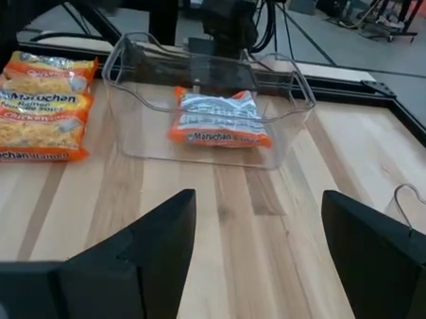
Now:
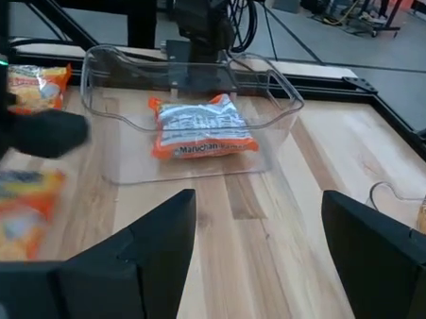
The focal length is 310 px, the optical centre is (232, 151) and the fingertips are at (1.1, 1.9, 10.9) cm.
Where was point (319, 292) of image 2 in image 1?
[338, 291]
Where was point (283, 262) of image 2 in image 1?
[303, 261]
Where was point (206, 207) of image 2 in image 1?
[226, 200]
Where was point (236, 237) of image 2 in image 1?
[256, 233]
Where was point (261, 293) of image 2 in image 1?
[282, 289]
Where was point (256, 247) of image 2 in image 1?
[276, 244]
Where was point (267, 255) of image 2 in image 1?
[287, 253]
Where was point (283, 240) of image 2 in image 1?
[303, 238]
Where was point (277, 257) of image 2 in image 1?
[297, 255]
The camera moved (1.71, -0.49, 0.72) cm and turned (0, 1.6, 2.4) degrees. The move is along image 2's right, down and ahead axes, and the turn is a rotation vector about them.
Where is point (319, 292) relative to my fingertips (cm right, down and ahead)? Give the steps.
In image 1: (338, 291)
Lens distortion: small
Without the rotation = (338, 291) rotated by (0, -1.6, -2.4) degrees = (334, 285)
Shift in x = 334 - 319 = 15 px
Pixels from centre = 334 - 232 = 102 px
Depth = (focal length * move right - pixels from centre * move ahead) / shift = (310 * 1.71 - 102 * 0.72) / 15 = (530.1 - 73.44) / 15 = 456.66 / 15 = 30.4 cm
Right of the camera: about 8.7 cm
Down from the camera: about 14.0 cm
From the fingertips = (right, down, depth) - fingertips = (8.7, 14.0, 30.4) - (1.1, 1.9, 10.9) = (7.6, 12.1, 19.5) cm
Between the fingers? no
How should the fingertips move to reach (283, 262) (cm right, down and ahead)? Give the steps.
In image 1: (303, 261)
Lens distortion: small
Without the rotation = (303, 261) rotated by (0, -1.6, -2.4) degrees = (298, 257)
Shift in x = 298 - 283 = 15 px
Pixels from centre = 298 - 232 = 66 px
Depth = (focal length * move right - pixels from centre * move ahead) / shift = (310 * 1.71 - 66 * 0.72) / 15 = (530.1 - 47.52) / 15 = 482.58 / 15 = 32.2 cm
Right of the camera: about 5.4 cm
Down from the camera: about 11.6 cm
From the fingertips = (right, down, depth) - fingertips = (5.4, 11.6, 32.2) - (1.1, 1.9, 10.9) = (4.3, 9.7, 21.3) cm
Between the fingers? no
